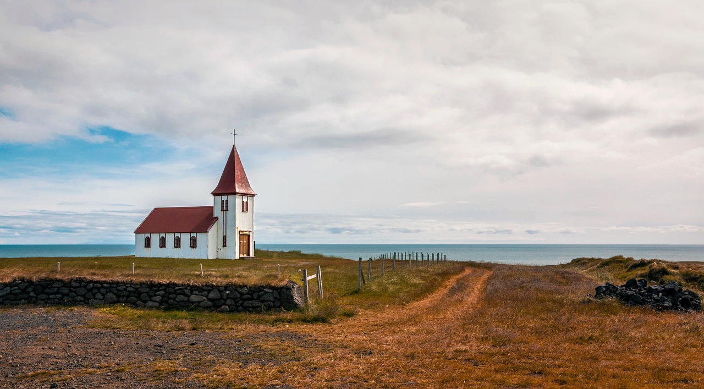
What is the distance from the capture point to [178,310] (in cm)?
1762

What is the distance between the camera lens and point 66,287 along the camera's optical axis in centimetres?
1905

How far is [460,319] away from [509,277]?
659 inches

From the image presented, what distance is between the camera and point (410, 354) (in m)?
11.2

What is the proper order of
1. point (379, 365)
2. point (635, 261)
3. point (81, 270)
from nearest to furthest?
1. point (379, 365)
2. point (81, 270)
3. point (635, 261)

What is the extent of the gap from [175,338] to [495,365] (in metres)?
8.14

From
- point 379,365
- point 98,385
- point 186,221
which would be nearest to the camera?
point 98,385

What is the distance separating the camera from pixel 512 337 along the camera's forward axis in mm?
12828

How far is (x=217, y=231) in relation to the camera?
5616 centimetres

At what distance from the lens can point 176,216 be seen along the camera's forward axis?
59.9 metres

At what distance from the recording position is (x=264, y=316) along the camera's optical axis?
16734mm

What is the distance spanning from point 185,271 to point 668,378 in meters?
18.9

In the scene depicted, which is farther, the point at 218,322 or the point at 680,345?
the point at 218,322

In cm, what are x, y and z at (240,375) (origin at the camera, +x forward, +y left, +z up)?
(944, 214, -347)

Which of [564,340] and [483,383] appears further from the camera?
[564,340]

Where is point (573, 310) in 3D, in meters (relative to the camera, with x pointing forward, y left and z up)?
(17.83, -8.03, -4.19)

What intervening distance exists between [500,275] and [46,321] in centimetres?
2641

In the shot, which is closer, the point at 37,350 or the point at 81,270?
the point at 37,350

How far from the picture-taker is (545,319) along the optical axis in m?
15.6

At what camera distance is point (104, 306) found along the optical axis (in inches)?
720

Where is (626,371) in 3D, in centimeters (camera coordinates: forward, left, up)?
(992, -555, -356)

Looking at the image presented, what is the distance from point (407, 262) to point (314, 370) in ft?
119

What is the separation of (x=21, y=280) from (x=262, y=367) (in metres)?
14.4
